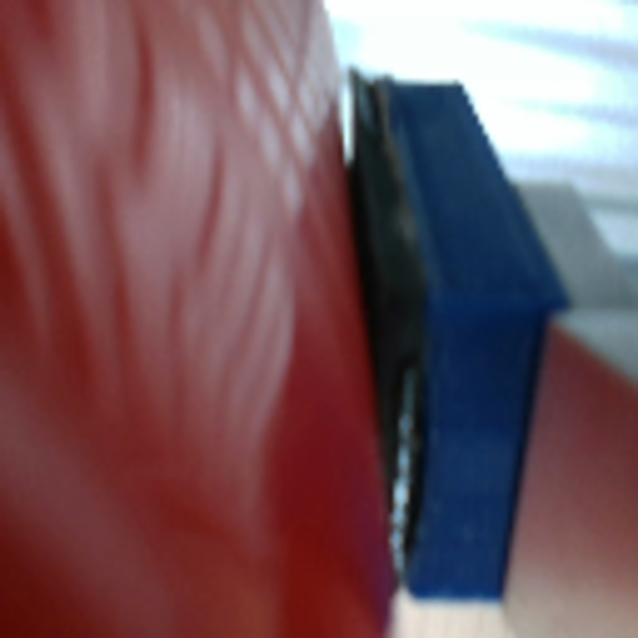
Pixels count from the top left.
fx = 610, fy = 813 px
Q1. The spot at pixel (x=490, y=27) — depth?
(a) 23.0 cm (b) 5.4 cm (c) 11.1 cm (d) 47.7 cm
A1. a

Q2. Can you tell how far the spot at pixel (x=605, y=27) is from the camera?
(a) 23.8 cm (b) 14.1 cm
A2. a

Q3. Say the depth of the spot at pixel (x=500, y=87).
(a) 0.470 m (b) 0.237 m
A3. b

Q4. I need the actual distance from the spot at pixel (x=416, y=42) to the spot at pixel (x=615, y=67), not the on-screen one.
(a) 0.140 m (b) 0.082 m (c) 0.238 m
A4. b

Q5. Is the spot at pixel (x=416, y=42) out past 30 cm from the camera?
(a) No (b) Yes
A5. a

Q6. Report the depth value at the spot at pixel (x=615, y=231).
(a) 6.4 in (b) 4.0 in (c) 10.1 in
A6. c

